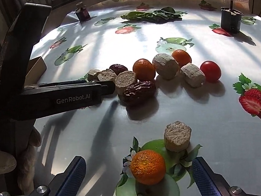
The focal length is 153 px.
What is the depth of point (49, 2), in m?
1.15
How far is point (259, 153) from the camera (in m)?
0.13
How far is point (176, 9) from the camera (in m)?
0.47
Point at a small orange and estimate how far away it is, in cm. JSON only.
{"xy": [147, 167], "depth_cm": 12.1}
